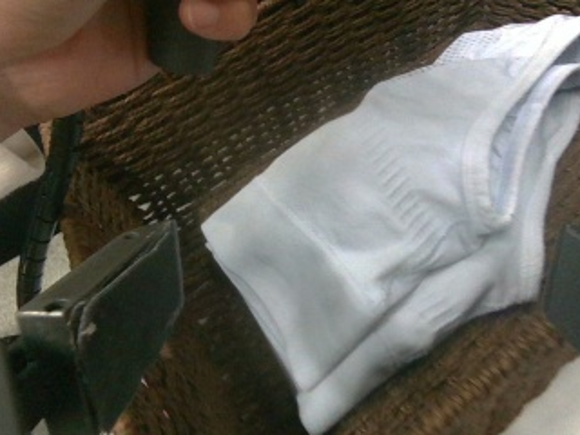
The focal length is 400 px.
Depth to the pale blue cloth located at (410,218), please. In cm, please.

20.4 centimetres

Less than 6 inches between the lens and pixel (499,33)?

no

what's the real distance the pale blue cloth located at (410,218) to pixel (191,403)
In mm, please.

136 millimetres

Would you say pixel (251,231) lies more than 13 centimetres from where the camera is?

yes

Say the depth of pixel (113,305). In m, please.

0.067 metres

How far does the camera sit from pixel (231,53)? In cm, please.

27.8 centimetres

